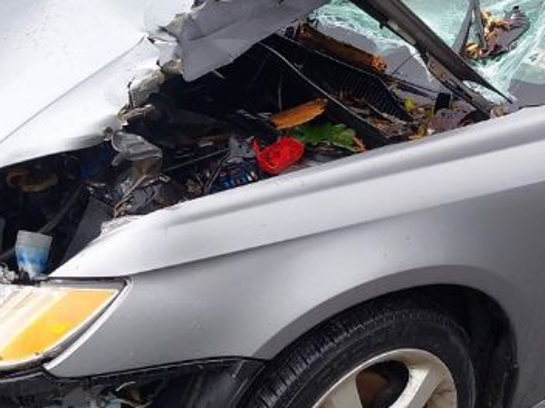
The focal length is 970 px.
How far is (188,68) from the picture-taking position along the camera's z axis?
2156 mm

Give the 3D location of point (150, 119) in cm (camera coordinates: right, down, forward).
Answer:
(-30, -21, 242)

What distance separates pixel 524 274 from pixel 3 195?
1284 millimetres

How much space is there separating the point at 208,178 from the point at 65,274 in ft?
1.64

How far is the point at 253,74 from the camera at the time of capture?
2.61 metres

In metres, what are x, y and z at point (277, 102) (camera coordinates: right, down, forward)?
(0.02, -0.27, 2.59)

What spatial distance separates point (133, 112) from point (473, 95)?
82cm

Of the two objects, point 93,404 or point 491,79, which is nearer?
point 93,404

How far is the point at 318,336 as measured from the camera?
210cm

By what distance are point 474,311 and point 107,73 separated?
3.55ft

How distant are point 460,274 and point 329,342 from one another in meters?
0.35

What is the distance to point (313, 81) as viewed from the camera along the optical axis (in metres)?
2.53

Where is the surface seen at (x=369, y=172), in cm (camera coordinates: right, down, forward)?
(21, -7, 213)

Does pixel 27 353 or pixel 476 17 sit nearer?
pixel 27 353

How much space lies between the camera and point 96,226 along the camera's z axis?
224 cm

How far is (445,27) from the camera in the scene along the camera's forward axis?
8.75ft

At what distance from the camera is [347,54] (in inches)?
101

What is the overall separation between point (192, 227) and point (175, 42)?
55 cm

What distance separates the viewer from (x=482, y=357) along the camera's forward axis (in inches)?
97.3

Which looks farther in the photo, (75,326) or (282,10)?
(282,10)

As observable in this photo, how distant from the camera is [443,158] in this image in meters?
2.19
